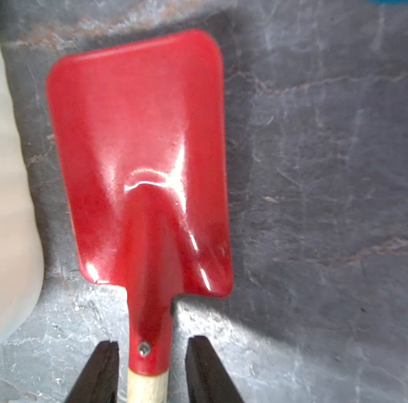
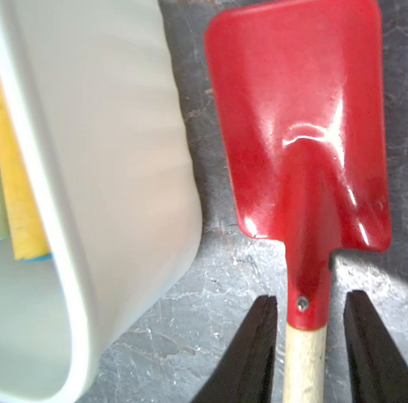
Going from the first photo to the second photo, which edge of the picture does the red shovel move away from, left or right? left
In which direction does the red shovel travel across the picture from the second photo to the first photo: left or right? left
